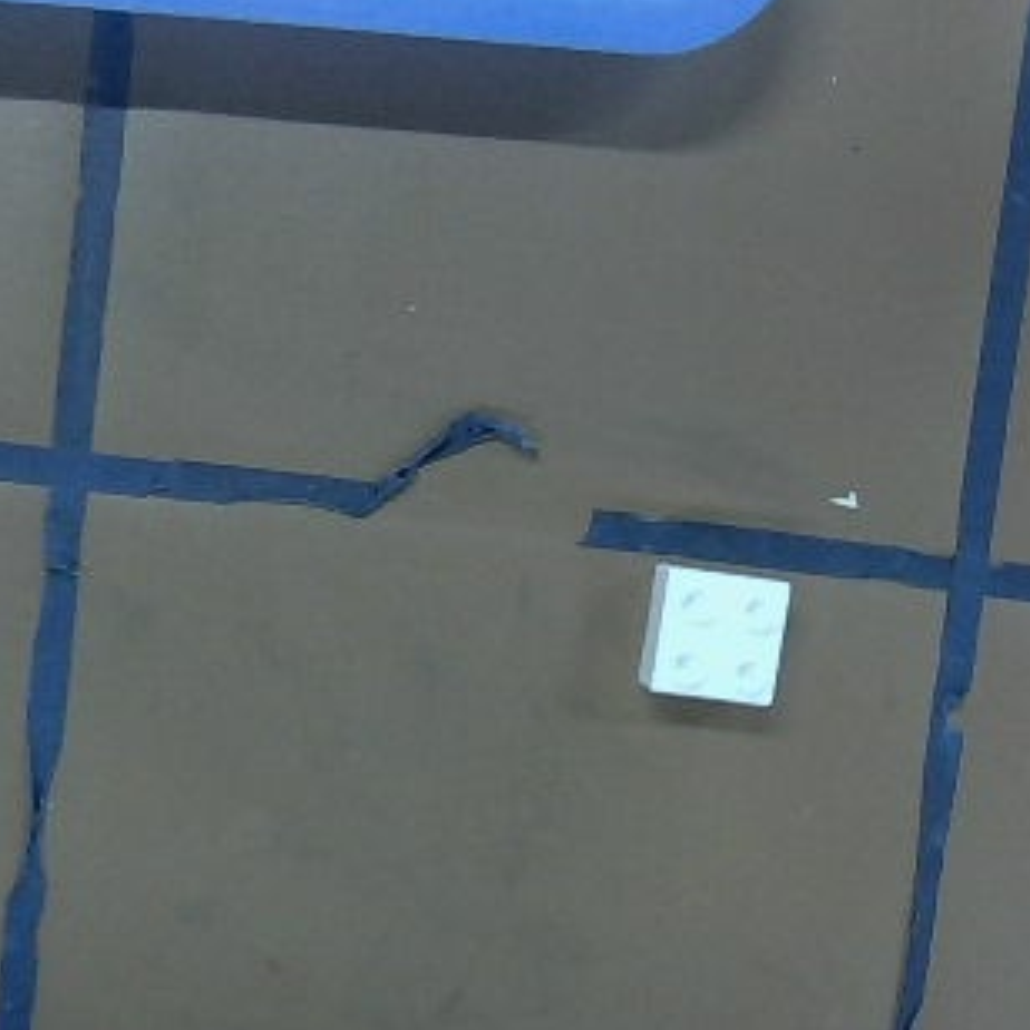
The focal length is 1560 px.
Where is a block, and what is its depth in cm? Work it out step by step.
Pixel: (717, 623)
Edges: (646, 625), (782, 647)
Apparent size = √((782 - 646)² + (647 - 625)²) = 138 px
True size ≈ 3.5 cm
Distance = focal length · true size / apparent size = 1560 · 3.5 / 138 = 39.6 cm
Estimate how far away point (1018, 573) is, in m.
0.420
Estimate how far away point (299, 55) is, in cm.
39.5
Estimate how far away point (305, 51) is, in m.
0.396
